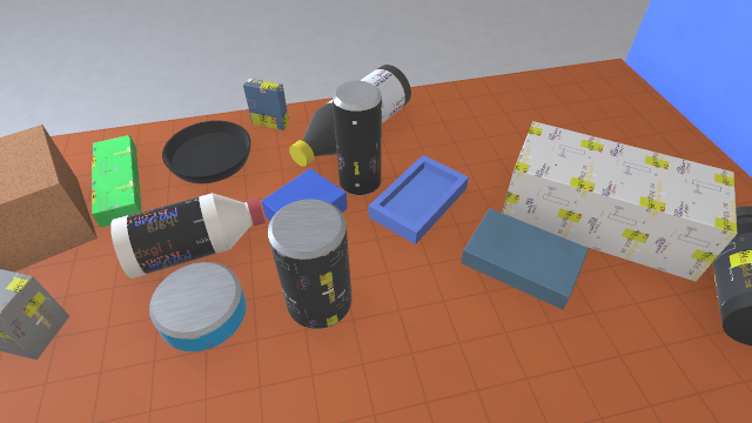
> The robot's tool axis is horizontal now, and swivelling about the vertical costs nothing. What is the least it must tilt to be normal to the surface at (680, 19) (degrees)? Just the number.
0
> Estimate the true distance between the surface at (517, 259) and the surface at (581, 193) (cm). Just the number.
9.3
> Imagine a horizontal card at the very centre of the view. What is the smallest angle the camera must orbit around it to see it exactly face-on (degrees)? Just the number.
42
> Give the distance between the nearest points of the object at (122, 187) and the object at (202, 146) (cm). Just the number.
3.5
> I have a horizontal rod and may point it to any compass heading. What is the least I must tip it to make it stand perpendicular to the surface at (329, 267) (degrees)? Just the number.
0
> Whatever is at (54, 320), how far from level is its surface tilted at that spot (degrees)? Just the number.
90
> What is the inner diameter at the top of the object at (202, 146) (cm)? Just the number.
10.8
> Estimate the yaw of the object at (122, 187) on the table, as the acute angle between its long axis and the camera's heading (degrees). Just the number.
21
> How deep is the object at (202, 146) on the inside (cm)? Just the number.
1.5
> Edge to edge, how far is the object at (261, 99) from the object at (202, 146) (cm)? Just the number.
2.7
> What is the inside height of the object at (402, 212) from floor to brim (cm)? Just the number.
1.2
